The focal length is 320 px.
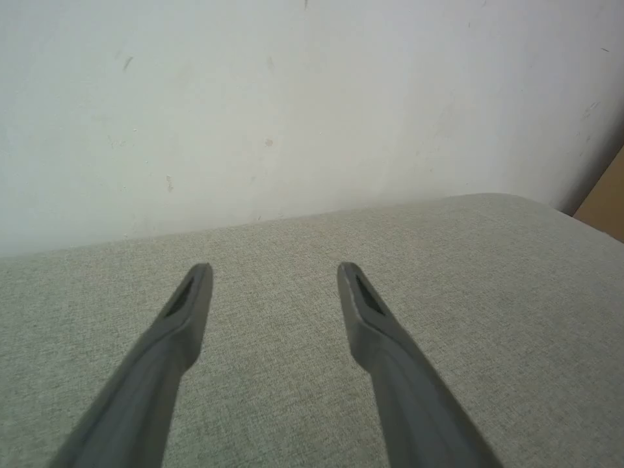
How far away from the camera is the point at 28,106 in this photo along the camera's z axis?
27.0cm

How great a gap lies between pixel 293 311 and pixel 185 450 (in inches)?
4.18

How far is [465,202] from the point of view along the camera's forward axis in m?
0.47

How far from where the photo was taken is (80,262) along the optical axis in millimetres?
248

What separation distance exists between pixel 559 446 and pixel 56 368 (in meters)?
0.27

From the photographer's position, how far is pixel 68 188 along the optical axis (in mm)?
326

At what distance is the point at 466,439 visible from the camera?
0.05 metres

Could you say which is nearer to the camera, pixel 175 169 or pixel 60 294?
pixel 60 294

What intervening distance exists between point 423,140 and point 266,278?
1.370ft

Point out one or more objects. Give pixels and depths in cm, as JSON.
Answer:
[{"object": "white wall", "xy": [197, 97], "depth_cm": 34.0}]

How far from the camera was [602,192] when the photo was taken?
0.81 meters

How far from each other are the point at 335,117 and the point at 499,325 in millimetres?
316

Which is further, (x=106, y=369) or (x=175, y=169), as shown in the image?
(x=175, y=169)

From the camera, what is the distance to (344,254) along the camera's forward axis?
0.30 meters

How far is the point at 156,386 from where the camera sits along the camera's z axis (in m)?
0.06

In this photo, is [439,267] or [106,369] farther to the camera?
[439,267]

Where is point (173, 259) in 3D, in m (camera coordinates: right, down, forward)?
(-0.118, 0.022, 0.265)

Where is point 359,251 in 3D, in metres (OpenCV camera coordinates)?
(0.045, 0.016, 0.313)
